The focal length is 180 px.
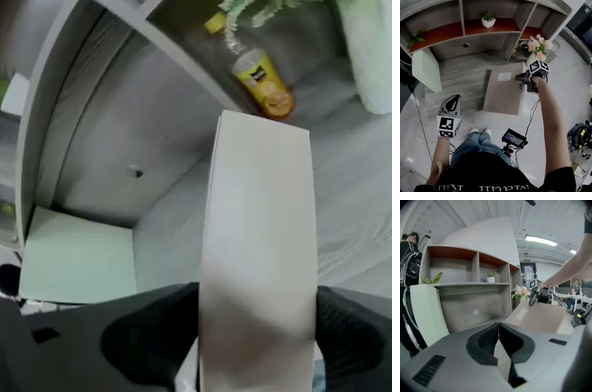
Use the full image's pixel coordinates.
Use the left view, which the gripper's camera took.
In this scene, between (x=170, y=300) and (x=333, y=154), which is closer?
(x=170, y=300)

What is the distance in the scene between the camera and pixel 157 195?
1.839 feet

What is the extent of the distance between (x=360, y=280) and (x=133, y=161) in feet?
1.610

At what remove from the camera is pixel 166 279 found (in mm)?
433

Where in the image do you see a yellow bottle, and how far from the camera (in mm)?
[262,80], 234 mm

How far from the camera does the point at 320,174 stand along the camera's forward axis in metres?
0.212

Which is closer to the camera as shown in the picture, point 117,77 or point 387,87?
point 387,87

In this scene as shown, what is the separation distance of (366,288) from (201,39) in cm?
42.1

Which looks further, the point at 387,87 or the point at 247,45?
the point at 247,45

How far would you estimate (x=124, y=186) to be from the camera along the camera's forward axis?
0.509 m

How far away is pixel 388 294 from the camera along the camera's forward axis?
0.104m

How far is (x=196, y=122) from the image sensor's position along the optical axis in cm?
37.6

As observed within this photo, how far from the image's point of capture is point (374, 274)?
123 millimetres

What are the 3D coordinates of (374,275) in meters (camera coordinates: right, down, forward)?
(0.196, 0.095, 0.123)

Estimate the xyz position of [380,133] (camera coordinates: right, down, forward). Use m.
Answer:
(0.245, -0.093, 0.151)

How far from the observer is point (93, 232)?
22.12 inches

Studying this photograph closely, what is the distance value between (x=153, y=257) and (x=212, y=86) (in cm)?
45.2

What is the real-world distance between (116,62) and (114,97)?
6.5 cm
